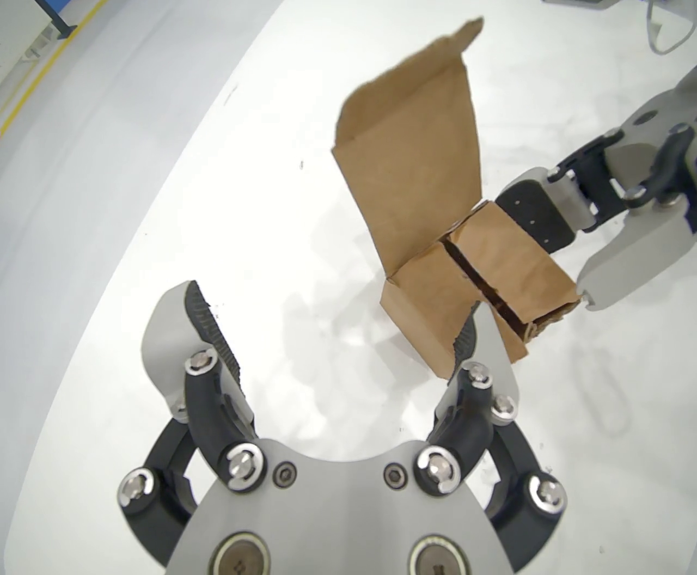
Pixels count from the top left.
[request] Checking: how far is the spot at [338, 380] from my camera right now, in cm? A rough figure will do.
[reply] around 22 centimeters
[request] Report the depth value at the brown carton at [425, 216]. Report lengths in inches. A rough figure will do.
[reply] around 6 inches
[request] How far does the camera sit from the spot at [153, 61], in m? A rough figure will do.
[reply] around 1.34 meters
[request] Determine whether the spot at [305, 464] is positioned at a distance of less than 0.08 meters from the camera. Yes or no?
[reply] yes
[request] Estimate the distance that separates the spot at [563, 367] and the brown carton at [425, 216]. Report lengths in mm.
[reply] around 178 millimeters
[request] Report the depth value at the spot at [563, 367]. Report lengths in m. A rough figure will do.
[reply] around 0.20 meters
